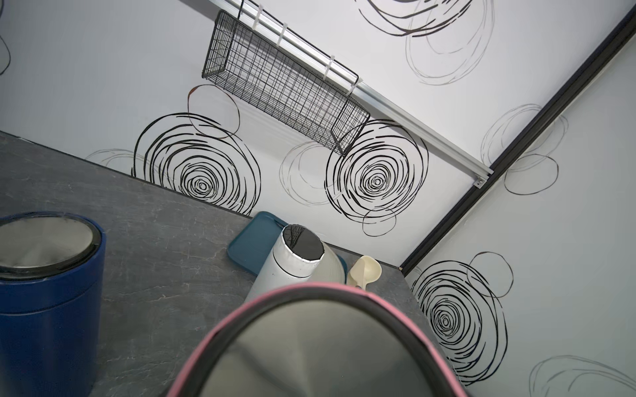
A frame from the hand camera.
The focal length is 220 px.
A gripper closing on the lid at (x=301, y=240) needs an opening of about 60 mm.
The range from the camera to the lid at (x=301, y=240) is 294 mm.
